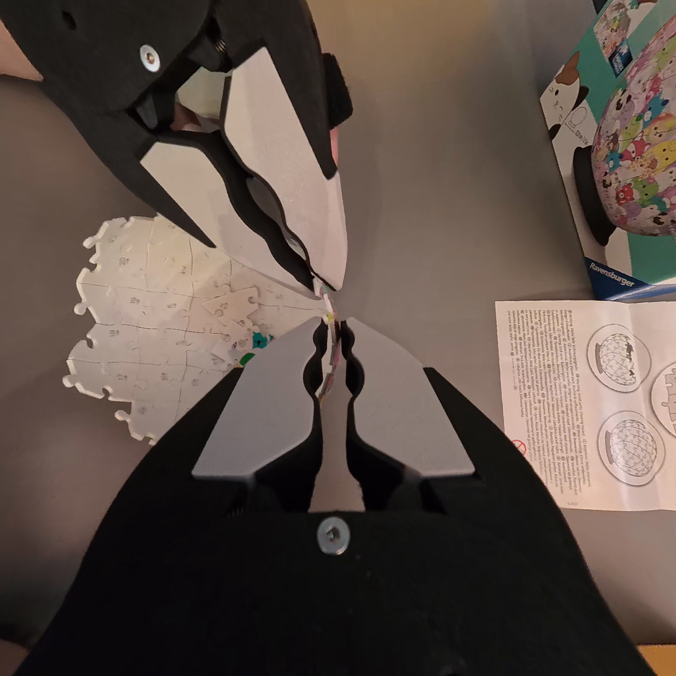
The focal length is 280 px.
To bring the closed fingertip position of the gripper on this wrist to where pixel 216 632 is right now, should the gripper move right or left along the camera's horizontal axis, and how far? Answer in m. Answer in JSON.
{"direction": "left", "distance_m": 0.016}

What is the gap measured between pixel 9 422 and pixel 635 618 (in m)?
0.457

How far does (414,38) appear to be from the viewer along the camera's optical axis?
26.6cm

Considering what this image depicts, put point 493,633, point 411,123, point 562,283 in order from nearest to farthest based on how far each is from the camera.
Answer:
point 493,633, point 562,283, point 411,123

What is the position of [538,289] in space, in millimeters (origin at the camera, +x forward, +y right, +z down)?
(227, 160, -39)

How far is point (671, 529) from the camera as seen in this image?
19.7 centimetres

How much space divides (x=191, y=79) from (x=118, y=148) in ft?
0.122

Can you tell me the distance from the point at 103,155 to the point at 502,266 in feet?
0.834

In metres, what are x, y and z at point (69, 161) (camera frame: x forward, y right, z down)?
(0.246, -0.233, -0.153)

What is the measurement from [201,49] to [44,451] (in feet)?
0.887

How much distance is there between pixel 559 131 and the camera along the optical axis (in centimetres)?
23.8

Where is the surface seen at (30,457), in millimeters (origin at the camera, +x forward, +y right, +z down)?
(206, -223, 87)

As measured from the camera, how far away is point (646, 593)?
19.0 centimetres

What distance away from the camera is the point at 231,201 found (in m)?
0.117

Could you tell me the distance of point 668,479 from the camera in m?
0.201

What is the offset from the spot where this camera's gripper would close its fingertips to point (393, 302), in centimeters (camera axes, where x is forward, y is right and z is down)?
(8.0, 4.5, -2.1)

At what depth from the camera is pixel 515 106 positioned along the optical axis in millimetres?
254

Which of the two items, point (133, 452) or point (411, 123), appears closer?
point (133, 452)

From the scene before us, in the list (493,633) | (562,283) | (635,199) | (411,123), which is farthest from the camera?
(411,123)

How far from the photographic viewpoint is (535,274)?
228mm

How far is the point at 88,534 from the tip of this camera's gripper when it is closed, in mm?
230

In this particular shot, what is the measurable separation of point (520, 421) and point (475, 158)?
0.220 meters

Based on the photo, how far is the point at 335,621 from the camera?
41 mm

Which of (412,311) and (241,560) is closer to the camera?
(241,560)

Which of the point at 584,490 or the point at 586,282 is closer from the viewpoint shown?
the point at 584,490

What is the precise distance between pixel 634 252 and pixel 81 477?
1.366ft

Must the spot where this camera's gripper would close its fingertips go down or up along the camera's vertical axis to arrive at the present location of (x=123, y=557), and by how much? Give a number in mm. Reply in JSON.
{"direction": "down", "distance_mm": 46}
